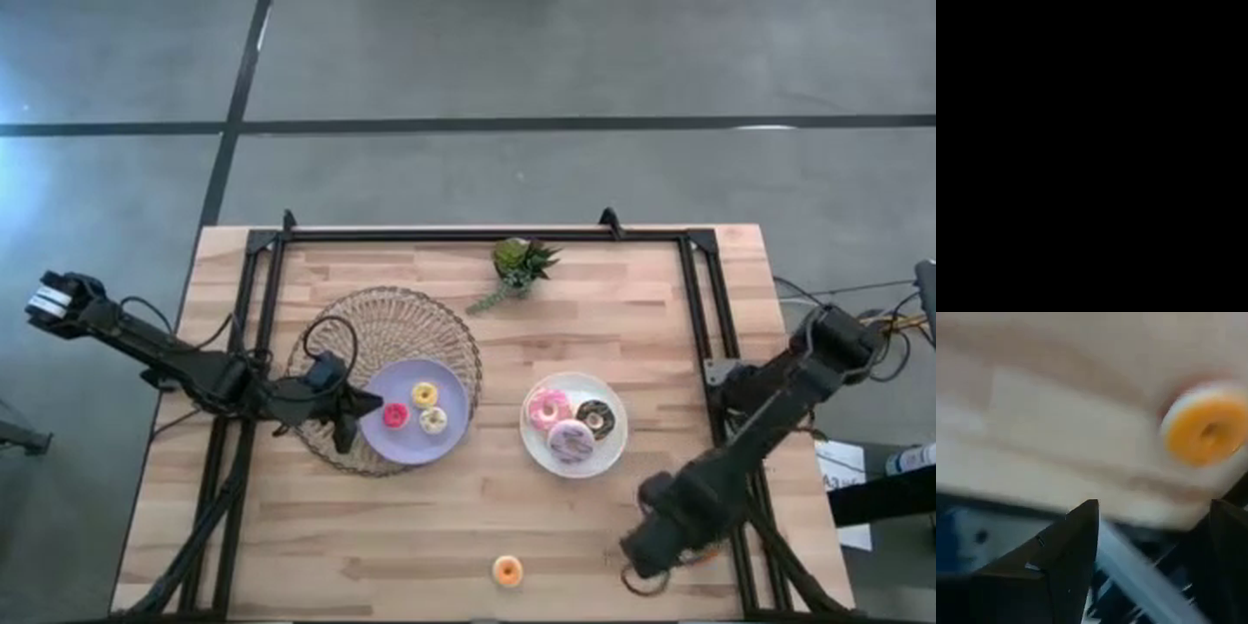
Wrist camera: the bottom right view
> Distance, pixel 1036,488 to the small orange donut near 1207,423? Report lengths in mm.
126 mm.
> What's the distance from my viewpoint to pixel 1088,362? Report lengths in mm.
142 mm.
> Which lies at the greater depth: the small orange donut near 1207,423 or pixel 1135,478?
Pixel 1135,478.
